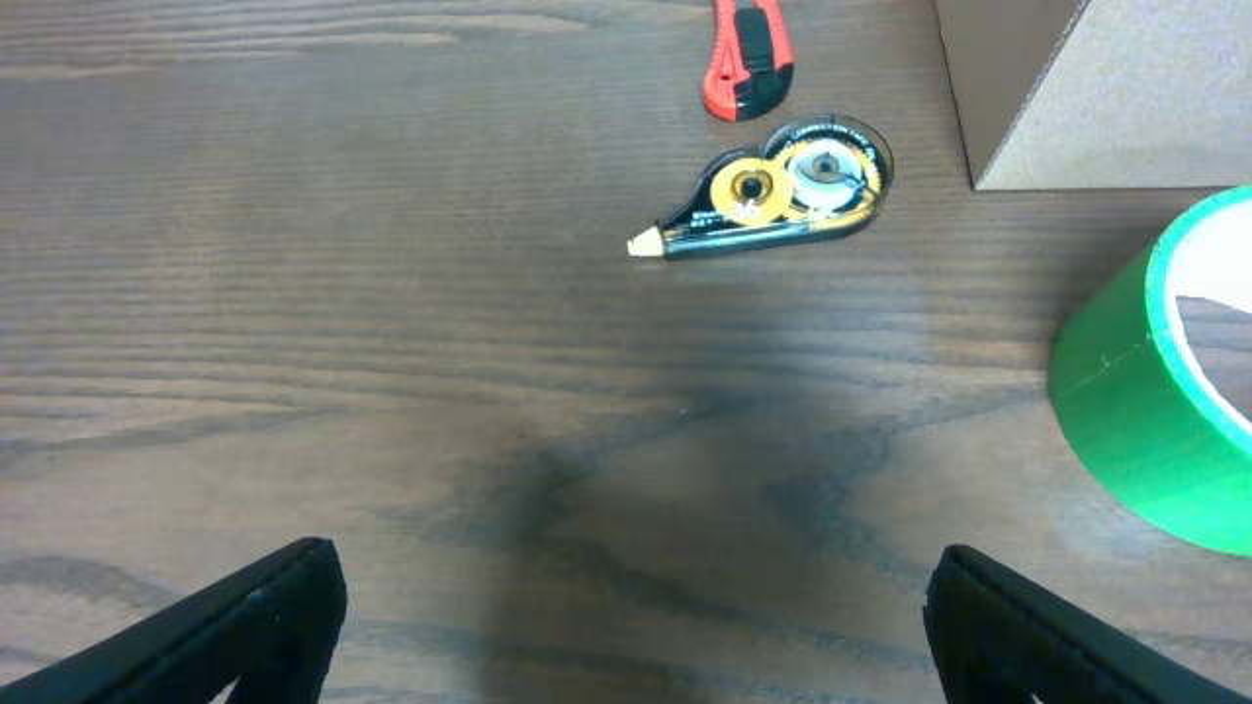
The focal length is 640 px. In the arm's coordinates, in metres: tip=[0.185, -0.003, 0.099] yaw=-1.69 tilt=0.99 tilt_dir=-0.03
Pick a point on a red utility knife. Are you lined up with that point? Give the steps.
Red utility knife: pixel (754, 61)
Spot straight below the gripper: (670, 648)
Gap right in the image ≈ 0.043 m
Gap up in the image ≈ 0.222 m
Image right, in the arm's axes = (cos(yaw), sin(yaw)) = (cos(-1.69), sin(-1.69)) = (-0.119, -0.993)
Image up, in the arm's axes = (-sin(yaw), cos(yaw)) = (0.993, -0.119)
Move = gap right × image right + gap up × image up = 0.043 × (-0.119, -0.993) + 0.222 × (0.993, -0.119) = (0.215, -0.069) m
Goal = tip + move = (0.185, -0.003) + (0.215, -0.069) = (0.400, -0.072) m
Length of the move = √(0.215² + (-0.069)²) = 0.226 m
Lined up (within 0.02 m)? 0.226 ≥ 0.02, so no
